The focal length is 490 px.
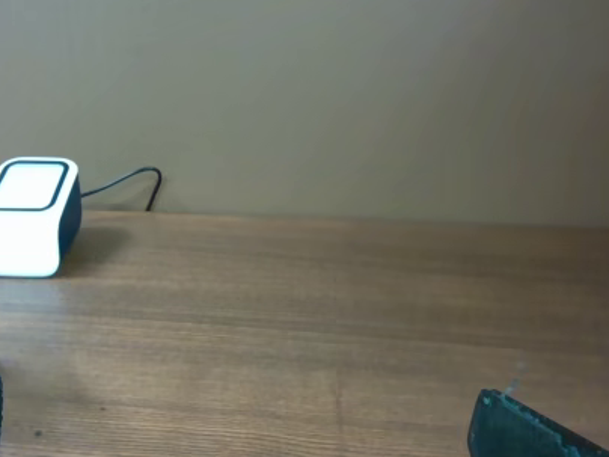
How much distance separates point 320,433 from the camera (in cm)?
32.3

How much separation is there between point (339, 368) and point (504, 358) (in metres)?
0.136

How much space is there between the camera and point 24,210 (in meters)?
0.445

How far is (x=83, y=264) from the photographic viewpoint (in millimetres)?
484

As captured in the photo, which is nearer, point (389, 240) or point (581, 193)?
point (389, 240)

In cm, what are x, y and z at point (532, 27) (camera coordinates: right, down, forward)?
(24.5, -21.9, 57.1)

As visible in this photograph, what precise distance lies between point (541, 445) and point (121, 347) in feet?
1.165

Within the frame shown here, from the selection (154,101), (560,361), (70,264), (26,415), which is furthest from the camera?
(154,101)

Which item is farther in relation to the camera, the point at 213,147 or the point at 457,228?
the point at 457,228

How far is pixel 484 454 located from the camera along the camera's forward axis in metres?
0.095

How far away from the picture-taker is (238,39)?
54.6 centimetres

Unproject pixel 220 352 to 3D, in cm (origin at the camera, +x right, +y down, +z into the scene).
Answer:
(-6.7, 9.9, 38.4)

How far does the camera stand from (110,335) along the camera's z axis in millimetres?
387

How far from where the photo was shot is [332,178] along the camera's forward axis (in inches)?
24.72

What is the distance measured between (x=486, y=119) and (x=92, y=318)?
0.492 m

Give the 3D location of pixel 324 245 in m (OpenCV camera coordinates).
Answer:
(0.021, 0.019, 0.569)

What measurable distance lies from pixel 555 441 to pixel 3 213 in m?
0.489

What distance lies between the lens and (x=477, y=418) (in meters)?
0.099

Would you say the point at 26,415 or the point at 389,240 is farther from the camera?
the point at 389,240

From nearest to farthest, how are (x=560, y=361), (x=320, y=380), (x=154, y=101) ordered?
1. (x=320, y=380)
2. (x=560, y=361)
3. (x=154, y=101)

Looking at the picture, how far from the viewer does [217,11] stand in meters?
0.532

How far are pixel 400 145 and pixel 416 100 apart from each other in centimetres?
5.6

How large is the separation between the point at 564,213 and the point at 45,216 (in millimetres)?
621
